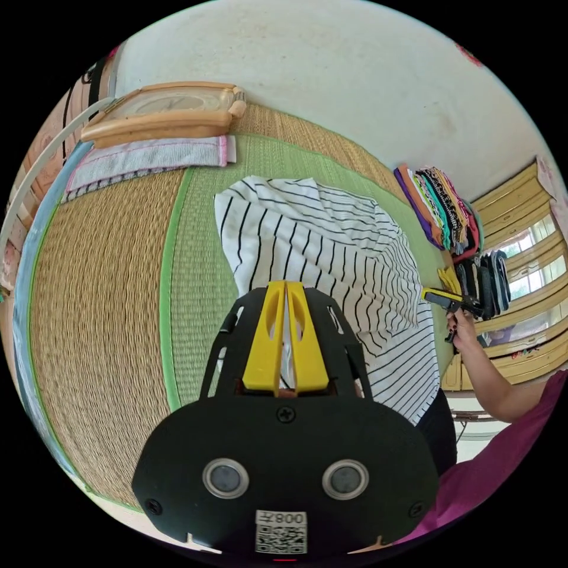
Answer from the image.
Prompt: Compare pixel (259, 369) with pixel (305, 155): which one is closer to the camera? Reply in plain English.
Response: Looks like pixel (259, 369).

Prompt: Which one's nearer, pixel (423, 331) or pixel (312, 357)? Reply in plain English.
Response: Pixel (312, 357) is nearer the lens.

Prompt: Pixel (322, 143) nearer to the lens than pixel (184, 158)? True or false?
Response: false

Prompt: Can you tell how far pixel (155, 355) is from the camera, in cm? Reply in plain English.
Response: It's 15.7 cm away.

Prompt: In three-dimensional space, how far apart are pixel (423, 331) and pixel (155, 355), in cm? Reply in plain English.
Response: They're about 66.1 cm apart.

